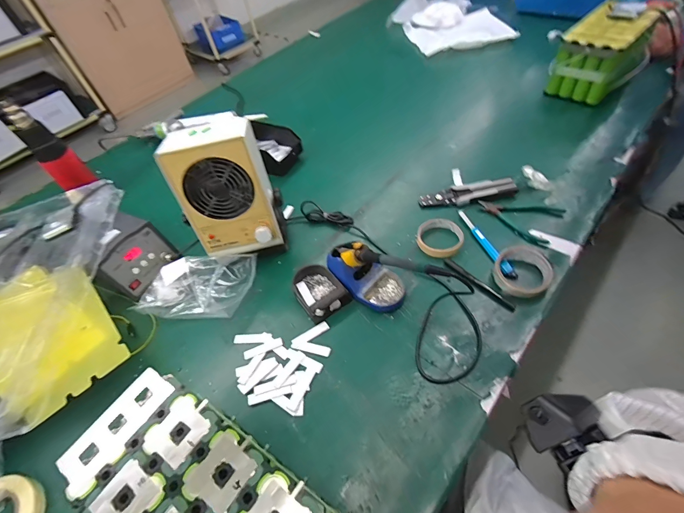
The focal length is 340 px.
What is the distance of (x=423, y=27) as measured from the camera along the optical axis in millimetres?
1175

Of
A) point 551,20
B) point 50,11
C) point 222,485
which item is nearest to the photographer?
point 222,485

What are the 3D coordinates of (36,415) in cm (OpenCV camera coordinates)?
(-39.1, 20.4, 43.1)

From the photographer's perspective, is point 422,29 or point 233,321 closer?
point 233,321

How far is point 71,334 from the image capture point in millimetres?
506

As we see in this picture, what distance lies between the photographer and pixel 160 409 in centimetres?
37.7

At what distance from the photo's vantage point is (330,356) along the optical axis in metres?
0.53

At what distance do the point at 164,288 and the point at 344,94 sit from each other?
66.4 centimetres

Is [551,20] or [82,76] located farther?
[82,76]

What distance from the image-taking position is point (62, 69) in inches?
83.16

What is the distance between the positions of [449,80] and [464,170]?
1.051ft

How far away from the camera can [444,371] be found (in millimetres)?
493

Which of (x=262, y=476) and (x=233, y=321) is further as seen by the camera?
(x=233, y=321)

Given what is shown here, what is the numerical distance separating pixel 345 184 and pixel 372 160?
3.40 inches

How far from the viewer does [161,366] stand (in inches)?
22.22

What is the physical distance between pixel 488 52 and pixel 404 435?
1142 millimetres

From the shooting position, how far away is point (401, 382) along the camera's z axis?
19.40 inches

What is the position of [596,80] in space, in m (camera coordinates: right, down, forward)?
(0.595, -0.411, 0.785)

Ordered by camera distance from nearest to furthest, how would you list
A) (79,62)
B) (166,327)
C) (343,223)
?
1. (166,327)
2. (343,223)
3. (79,62)

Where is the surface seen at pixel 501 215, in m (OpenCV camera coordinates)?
(0.313, -0.081, 0.660)

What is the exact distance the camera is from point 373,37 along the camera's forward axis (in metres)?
1.22

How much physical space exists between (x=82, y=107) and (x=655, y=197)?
3215 mm

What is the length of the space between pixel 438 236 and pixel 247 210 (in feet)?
1.19
